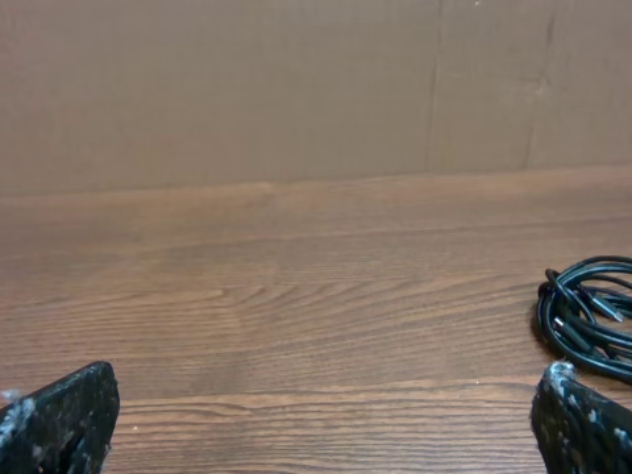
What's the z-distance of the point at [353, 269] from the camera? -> 42.1 cm
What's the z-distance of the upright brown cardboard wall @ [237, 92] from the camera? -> 56.4 cm
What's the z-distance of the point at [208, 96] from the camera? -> 56.7 cm
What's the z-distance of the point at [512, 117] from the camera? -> 58.2 cm
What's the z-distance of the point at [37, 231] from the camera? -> 53.4 cm
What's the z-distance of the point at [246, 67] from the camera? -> 54.9 cm
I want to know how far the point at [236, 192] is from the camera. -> 59.5 cm
